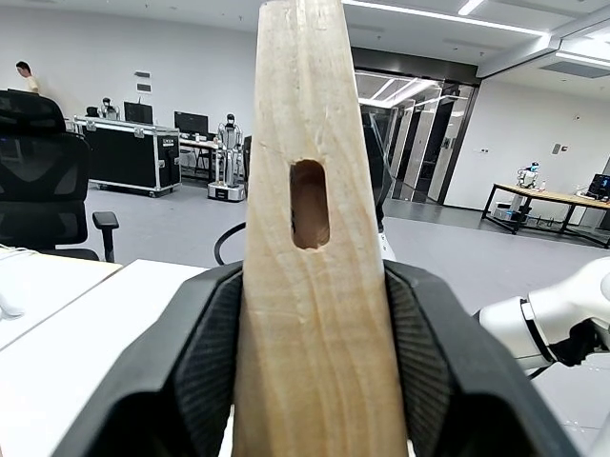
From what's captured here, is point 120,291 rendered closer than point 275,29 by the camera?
No

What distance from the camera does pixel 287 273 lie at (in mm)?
79

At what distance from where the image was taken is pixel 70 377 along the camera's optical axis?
42.5cm

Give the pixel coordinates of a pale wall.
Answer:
(94, 56)

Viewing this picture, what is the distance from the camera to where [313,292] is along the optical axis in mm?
77

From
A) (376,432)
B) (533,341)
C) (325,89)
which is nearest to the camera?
(376,432)

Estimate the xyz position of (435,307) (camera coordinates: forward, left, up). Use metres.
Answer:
(0.063, -0.027, -0.013)

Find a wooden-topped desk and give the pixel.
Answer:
[549,198]

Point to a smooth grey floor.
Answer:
(162,223)

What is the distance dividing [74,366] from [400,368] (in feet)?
1.830

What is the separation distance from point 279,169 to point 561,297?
1.130 feet

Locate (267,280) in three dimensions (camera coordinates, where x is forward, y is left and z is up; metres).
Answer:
(0.078, 0.012, -0.008)

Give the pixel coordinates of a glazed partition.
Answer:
(420,143)

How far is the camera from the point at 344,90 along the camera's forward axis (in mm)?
99

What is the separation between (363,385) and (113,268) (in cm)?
82.1

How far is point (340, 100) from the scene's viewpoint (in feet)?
0.322

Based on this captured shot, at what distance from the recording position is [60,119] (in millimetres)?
1288

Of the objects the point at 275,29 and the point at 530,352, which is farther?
the point at 530,352

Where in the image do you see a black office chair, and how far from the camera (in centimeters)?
(43, 175), 130.5 centimeters

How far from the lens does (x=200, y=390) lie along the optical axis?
6.1cm

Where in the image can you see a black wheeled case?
[130, 158]

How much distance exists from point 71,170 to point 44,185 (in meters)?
0.128

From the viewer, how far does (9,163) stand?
4.071 feet
